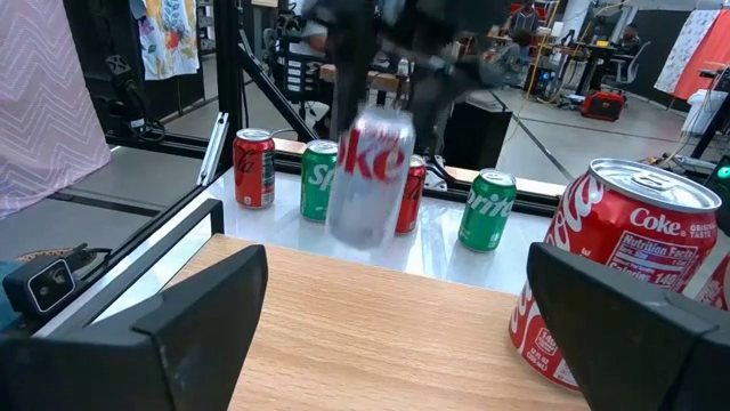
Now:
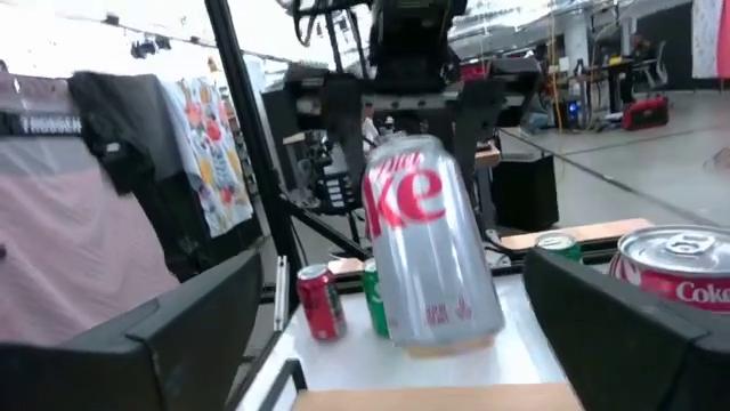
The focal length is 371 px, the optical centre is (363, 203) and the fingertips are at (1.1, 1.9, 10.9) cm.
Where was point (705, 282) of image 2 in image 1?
[659, 212]
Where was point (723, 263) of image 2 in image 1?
[678, 202]
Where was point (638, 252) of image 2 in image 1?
[606, 175]
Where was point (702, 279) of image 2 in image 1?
[657, 208]
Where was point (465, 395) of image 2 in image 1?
[378, 274]
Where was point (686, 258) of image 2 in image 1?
[648, 189]
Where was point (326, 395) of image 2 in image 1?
[240, 243]
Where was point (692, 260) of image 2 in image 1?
[653, 192]
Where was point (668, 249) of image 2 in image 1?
[634, 179]
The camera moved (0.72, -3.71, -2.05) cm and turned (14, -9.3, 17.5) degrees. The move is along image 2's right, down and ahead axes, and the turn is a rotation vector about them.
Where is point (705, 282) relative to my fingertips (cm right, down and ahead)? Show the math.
Match in image 1: (659, 212)
Lens distortion: small
Corrected for the turn = (659, 212) rotated by (-14, 9.3, -17.5) degrees = (776, 196)
Disparity in y = 196 - 282 = -86 px
Pixels from centre = 196 - 203 = -7 px
Depth = (focal length * move down - pixels from centre * move ahead) / disparity = (371 * (-3.71) - (-7) * (-2.05)) / (-86) = (-1376.41 - 14.35) / (-86) = -1390.76 / (-86) = 16.2 cm
Right of the camera ~ 15.1 cm
Down from the camera ~ 3.5 cm
From the fingertips = (right, down, depth) - fingertips = (15.1, 3.5, 16.2) - (1.1, 1.9, 10.9) = (14.0, 1.6, 5.3) cm
Is that point where the fingertips would close? no
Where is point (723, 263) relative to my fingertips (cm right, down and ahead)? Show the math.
Match in image 1: (678, 202)
Lens distortion: small
Corrected for the turn = (678, 202) rotated by (-14, 9.3, -17.5) degrees = (793, 178)
Disparity in y = 178 - 263 = -85 px
Pixels from centre = 178 - 203 = -25 px
Depth = (focal length * move down - pixels from centre * move ahead) / disparity = (371 * (-3.71) - (-25) * (-2.05)) / (-85) = (-1376.41 - 51.25) / (-85) = -1427.66 / (-85) = 16.8 cm
Right of the camera ~ 16.5 cm
Down from the camera ~ 2.7 cm
From the fingertips = (right, down, depth) - fingertips = (16.5, 2.7, 16.8) - (1.1, 1.9, 10.9) = (15.4, 0.8, 5.9) cm
Is that point where the fingertips would close? no
